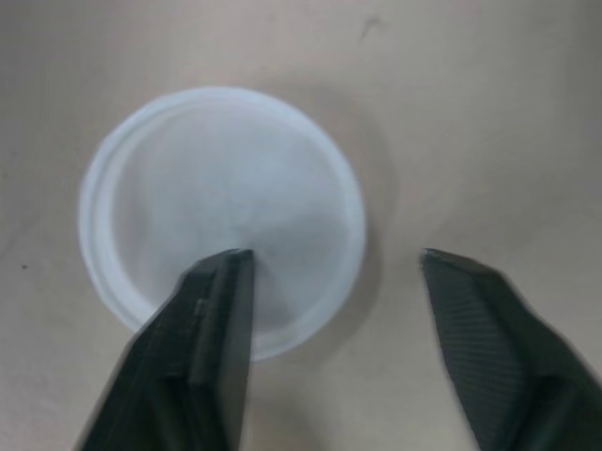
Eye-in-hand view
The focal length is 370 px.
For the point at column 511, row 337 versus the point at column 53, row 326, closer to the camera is the point at column 511, row 337.
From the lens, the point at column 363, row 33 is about 0.094 meters away.
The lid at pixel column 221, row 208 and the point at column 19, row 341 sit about 0.067 meters from each other.
